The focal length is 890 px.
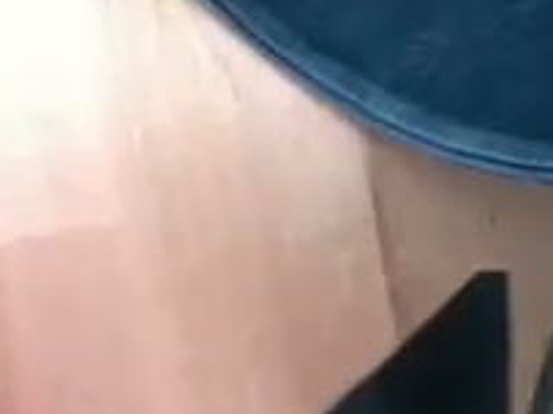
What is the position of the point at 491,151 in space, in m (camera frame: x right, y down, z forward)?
(0.043, -0.011, 0.174)

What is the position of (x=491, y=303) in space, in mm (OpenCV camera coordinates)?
(23, 10, 93)

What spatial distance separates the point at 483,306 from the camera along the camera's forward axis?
0.298ft

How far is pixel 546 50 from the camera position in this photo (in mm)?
168

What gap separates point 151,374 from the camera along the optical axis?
0.578 feet

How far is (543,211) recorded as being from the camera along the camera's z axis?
181mm

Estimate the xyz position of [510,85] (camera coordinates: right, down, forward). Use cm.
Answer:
(4.6, -2.4, 16.9)

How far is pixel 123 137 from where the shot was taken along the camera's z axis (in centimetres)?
17.5

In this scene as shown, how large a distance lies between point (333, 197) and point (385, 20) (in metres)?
0.036

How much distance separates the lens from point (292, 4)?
172 mm

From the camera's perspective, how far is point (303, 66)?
0.577 ft

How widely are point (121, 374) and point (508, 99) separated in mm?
89

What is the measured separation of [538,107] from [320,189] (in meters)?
0.046

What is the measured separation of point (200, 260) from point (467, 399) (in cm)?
11.0

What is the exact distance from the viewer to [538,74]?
0.169m

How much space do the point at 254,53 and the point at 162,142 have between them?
24 millimetres

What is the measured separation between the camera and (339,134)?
0.585 ft

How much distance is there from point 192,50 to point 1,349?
0.064 metres
